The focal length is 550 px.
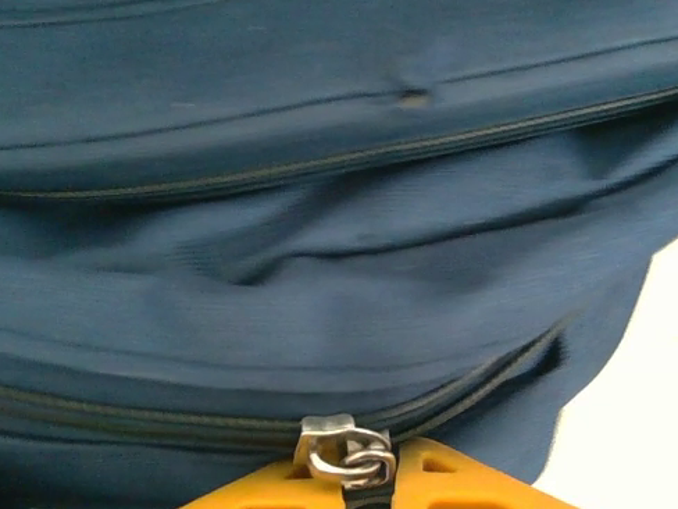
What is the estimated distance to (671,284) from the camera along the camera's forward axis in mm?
242

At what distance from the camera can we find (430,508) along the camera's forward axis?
0.069m

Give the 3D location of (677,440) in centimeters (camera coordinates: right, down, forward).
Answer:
(14.1, 7.7, 21.7)

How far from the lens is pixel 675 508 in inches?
8.09

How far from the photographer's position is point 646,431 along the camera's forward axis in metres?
0.214

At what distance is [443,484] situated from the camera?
73mm

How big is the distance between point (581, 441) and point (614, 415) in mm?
21

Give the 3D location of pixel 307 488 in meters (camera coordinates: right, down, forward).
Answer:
(-0.004, 0.032, 0.074)

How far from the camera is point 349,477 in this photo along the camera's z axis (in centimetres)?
7.6

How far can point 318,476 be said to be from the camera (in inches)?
2.99

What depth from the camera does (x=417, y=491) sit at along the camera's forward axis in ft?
0.234
